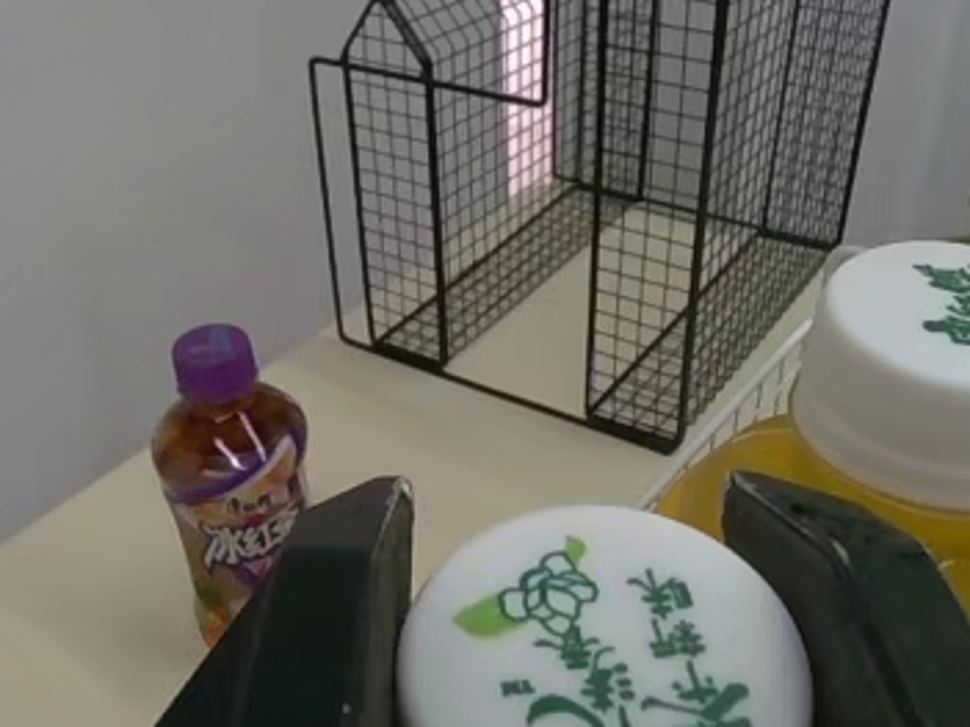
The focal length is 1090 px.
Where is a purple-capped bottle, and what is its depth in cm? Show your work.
Location: (230, 446)
Opposite edges: (166, 497), (302, 459)
Apparent size = √((302 - 166)² + (497 - 459)²) = 141 px
Real size ≈ 5.3 cm
Depth = focal length · real size / apparent size = 1090 · 5.3 / 141 = 41.0 cm
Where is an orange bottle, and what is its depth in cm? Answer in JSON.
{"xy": [603, 681], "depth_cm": 7.5}
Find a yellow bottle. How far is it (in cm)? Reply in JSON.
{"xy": [949, 369], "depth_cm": 10.2}
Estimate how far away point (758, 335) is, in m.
0.655
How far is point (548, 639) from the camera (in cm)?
7.8
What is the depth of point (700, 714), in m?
0.073
